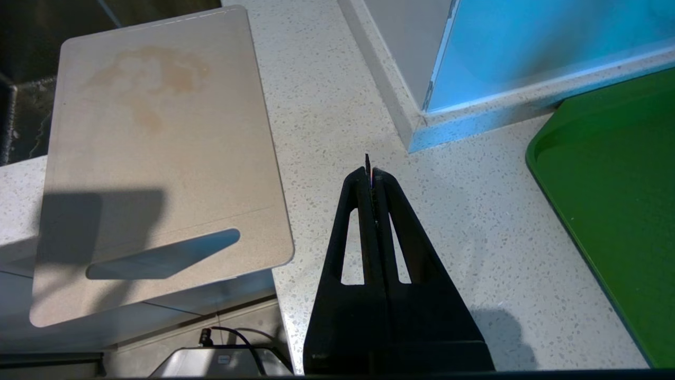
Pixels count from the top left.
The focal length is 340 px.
What distance is the surface at 91,141 from the camera at? Round it.
approx. 16 inches
What depth does the camera see the surface at 569,192 at? Round it.
approx. 14 inches
For this photo, is the surface at 135,89 or the surface at 648,145 closer to the camera?
the surface at 648,145
Which is the closer of the two, the surface at 224,106 or the surface at 502,94?
the surface at 502,94
